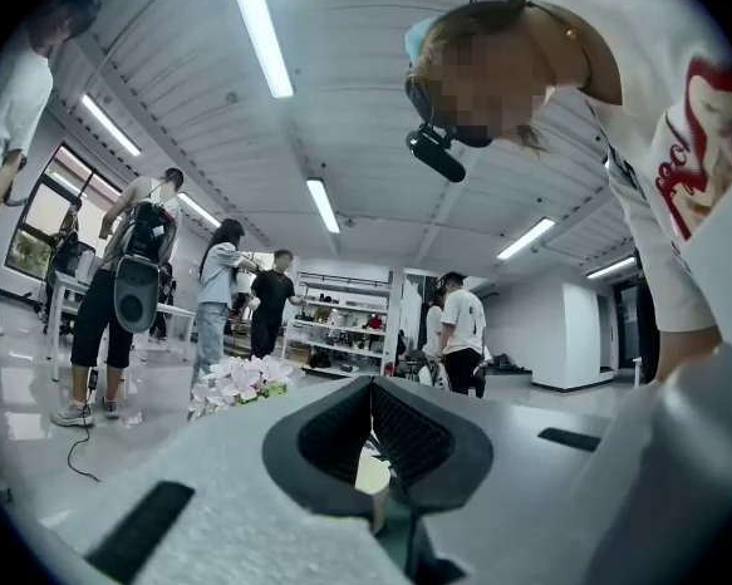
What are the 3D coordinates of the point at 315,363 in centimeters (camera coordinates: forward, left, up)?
(375.2, 104.0, -147.6)

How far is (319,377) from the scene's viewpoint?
3.47m

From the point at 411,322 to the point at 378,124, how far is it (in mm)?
5747

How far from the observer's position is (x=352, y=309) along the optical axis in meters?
4.03

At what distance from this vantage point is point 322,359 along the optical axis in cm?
382.3

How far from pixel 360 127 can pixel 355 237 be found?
99.39 inches

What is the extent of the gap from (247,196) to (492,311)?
7.20 m

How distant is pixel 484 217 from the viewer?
8.738 feet

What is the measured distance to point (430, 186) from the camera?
2319 mm

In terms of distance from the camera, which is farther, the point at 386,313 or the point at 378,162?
the point at 386,313

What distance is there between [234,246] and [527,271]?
5939 mm

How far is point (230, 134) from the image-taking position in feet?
5.44

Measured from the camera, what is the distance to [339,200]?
2.88 metres

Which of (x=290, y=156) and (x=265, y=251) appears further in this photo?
(x=265, y=251)

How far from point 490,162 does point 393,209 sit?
1.60 meters

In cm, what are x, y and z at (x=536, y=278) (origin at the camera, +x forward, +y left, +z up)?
(389.1, -441.7, 33.5)

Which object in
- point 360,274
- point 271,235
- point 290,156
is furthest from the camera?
point 360,274

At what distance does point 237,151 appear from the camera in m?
1.93

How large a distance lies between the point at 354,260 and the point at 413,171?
284.8cm

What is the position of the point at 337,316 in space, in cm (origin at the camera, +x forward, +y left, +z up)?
(399.1, 61.4, -52.4)

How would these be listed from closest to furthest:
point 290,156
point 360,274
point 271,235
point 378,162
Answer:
point 290,156 < point 378,162 < point 271,235 < point 360,274

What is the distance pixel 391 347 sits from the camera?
153.57 inches

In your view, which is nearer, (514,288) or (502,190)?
(502,190)
